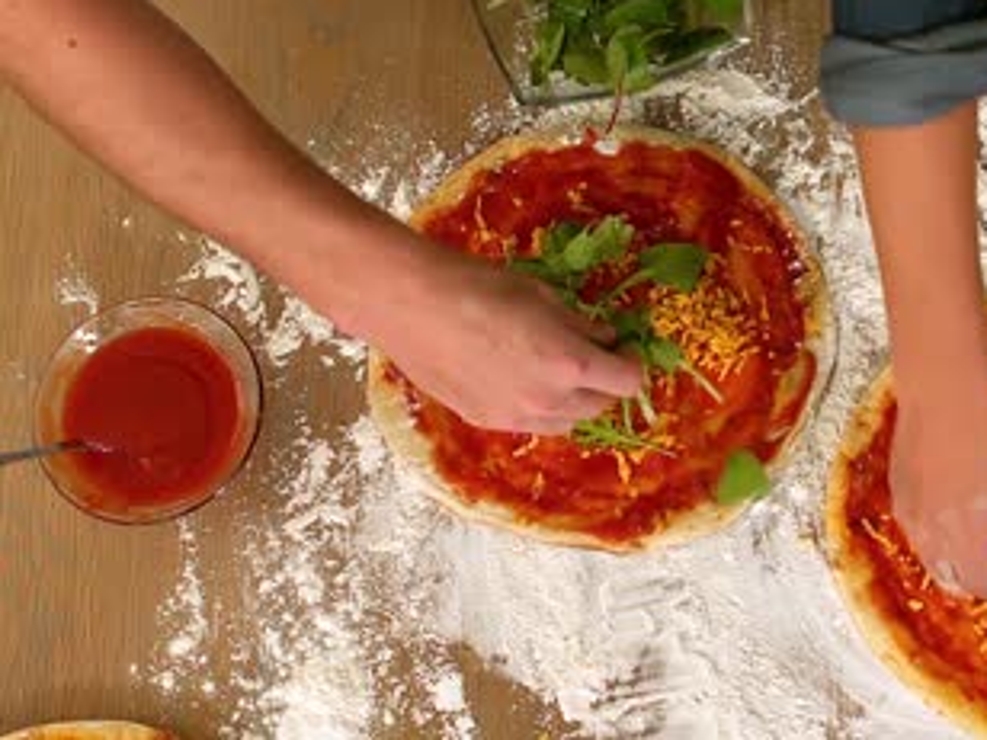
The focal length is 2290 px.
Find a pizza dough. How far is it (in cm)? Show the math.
Pixel: (709, 325)
Edges: (517, 530), (735, 161)
Apparent span = √((735 - 517)² + (530 - 161)²) = 429 px
Actual span ≈ 25.1 cm
Depth = focal length × actual span / apparent span = 2290 × 25.1 / 429 = 134.0 cm
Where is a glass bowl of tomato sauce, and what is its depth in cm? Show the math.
Pixel: (149, 411)
Edges: (72, 501), (222, 321)
Apparent span = √((222 - 72)² + (501 - 321)²) = 234 px
Actual span ≈ 13.6 cm
Depth = focal length × actual span / apparent span = 2290 × 13.6 / 234 = 133.1 cm
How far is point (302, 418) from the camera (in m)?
1.365
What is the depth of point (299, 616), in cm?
133.2
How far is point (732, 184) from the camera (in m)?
1.371
